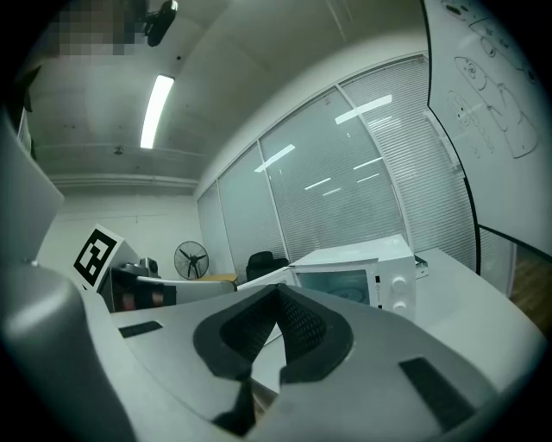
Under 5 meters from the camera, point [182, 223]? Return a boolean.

True

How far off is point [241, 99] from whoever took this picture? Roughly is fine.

I'd say 1.6 meters.

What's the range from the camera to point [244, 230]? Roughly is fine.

It's 1.8 meters away.

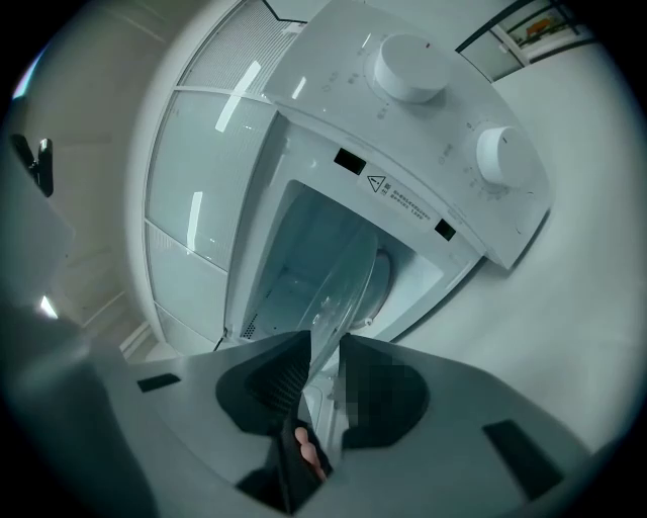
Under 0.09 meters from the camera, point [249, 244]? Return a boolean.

False

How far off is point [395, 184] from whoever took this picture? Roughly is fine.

I'd say 0.1 meters.

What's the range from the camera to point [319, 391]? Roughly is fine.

It's 0.2 meters away.

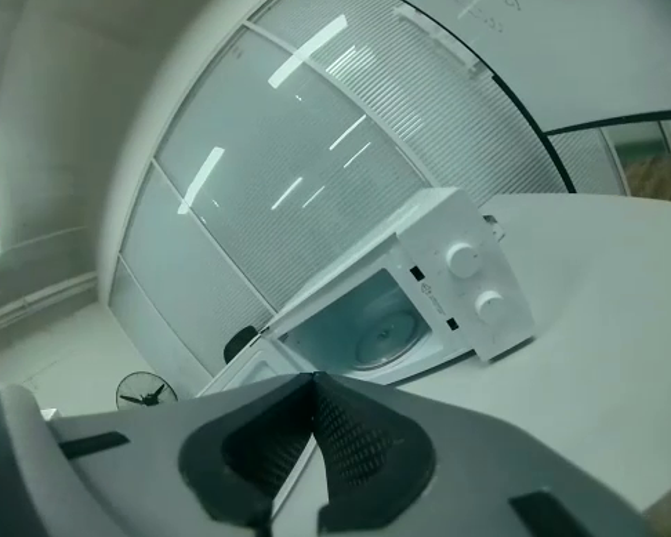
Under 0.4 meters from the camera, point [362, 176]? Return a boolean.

False

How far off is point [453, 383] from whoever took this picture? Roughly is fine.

I'd say 0.3 meters.

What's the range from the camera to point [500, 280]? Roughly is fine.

It's 0.2 meters away.

